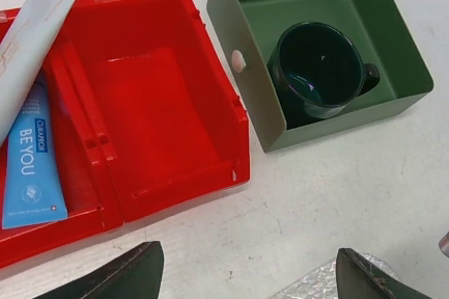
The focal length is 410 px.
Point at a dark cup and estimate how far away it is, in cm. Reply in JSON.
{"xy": [320, 66], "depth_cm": 41.9}
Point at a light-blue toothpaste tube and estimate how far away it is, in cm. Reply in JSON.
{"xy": [34, 158], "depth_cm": 31.9}
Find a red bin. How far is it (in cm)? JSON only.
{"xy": [171, 99], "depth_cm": 40.9}
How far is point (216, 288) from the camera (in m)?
0.376
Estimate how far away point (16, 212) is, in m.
0.305
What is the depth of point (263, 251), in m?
0.399
